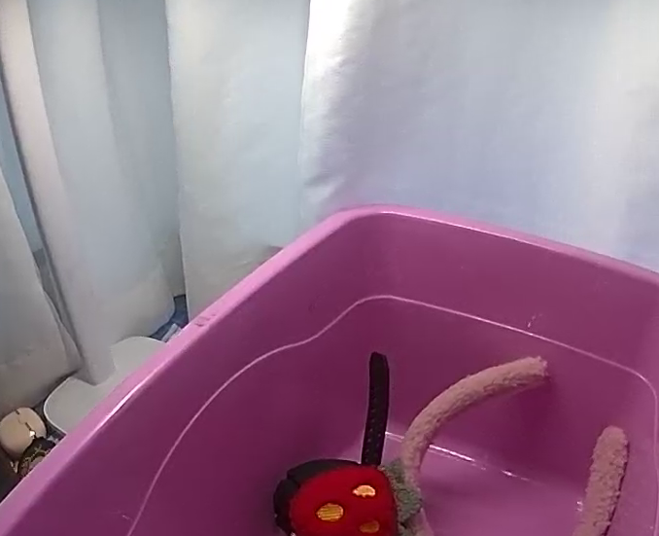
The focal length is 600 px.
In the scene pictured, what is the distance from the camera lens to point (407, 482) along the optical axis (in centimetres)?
33.9

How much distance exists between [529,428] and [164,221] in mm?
391

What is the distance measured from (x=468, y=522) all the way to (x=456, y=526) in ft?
0.034

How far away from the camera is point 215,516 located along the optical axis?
1.020 ft

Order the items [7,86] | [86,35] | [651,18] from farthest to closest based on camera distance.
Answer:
[86,35] > [7,86] > [651,18]

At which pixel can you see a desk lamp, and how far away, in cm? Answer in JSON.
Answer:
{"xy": [26, 152], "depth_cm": 40.0}

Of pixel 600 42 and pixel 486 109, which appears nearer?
pixel 600 42

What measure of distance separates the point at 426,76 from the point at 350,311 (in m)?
0.168

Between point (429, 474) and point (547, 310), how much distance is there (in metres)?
0.155

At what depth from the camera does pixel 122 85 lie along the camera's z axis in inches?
19.59

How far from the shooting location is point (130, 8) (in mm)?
472

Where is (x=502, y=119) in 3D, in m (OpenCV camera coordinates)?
(0.116, -0.106, 0.390)

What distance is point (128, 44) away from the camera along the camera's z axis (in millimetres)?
485

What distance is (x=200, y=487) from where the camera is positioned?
29.8 cm

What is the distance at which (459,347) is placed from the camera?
0.407m

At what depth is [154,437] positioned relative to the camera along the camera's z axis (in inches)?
10.37

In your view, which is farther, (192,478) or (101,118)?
(101,118)

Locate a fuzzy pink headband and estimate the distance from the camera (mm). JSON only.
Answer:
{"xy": [580, 531], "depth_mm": 322}

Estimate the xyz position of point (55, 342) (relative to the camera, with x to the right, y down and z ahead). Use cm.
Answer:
(-24.5, 5.7, 49.1)
